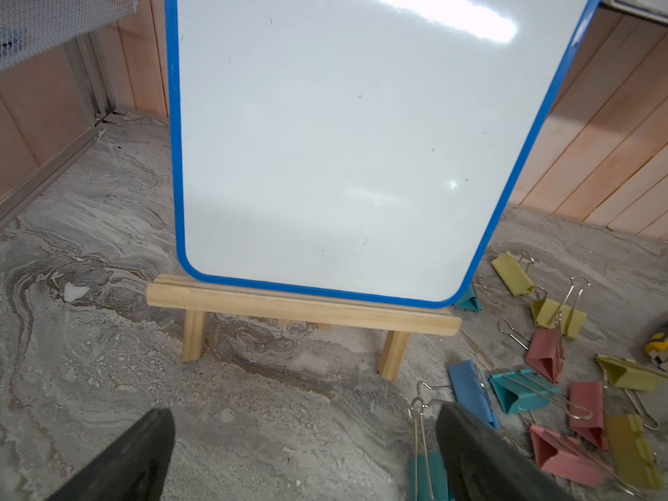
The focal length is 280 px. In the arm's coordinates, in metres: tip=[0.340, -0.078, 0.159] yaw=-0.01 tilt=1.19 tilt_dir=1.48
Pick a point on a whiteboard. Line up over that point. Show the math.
Whiteboard: pixel (358, 117)
Where the gripper would land: (268, 468)
Gap right in the image: about 0.023 m
Gap up in the image: about 0.133 m
Image right, in the arm's axes = (cos(yaw), sin(yaw)) = (cos(-0.01), sin(-0.01)) = (1.000, -0.010)
Image up, in the arm's axes = (-sin(yaw), cos(yaw)) = (0.010, 1.000)
Move = gap right * image right + gap up * image up = 0.023 * (1.000, -0.010) + 0.133 * (0.010, 1.000) = (0.024, 0.133) m
Goal = tip + move = (0.340, -0.078) + (0.024, 0.133) = (0.364, 0.055) m
Length of the move = sqrt(0.024^2 + 0.133^2) = 0.135 m
Lined up to begin with (within 0.02 m)? 0.135 >= 0.02, so no
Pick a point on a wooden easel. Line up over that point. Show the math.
Wooden easel: pixel (172, 291)
Where the gripper would land: (268, 468)
Gap right in the image: about -0.077 m
Gap up in the image: about 0.079 m
Image right, in the arm's axes = (cos(yaw), sin(yaw)) = (cos(-0.01), sin(-0.01)) = (1.000, -0.010)
Image up, in the arm's axes = (-sin(yaw), cos(yaw)) = (0.010, 1.000)
Move = gap right * image right + gap up * image up = -0.077 * (1.000, -0.010) + 0.079 * (0.010, 1.000) = (-0.076, 0.080) m
Goal = tip + move = (0.340, -0.078) + (-0.076, 0.080) = (0.264, 0.002) m
Length of the move = sqrt((-0.076)^2 + 0.080^2) = 0.110 m
Lined up to begin with (within 0.02 m)? 0.110 >= 0.02, so no
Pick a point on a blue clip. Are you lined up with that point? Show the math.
Blue clip: pixel (514, 385)
Where the gripper would land: (268, 468)
Gap right in the image: about 0.230 m
Gap up in the image: about 0.063 m
Image right, in the arm's axes = (cos(yaw), sin(yaw)) = (cos(-0.01), sin(-0.01)) = (1.000, -0.010)
Image up, in the arm's axes = (-sin(yaw), cos(yaw)) = (0.010, 1.000)
Move = gap right * image right + gap up * image up = 0.230 * (1.000, -0.010) + 0.063 * (0.010, 1.000) = (0.231, 0.061) m
Goal = tip + move = (0.340, -0.078) + (0.231, 0.061) = (0.571, -0.017) m
Length of the move = sqrt(0.231^2 + 0.061^2) = 0.239 m
Lined up (within 0.02 m)? 0.239 >= 0.02, so no
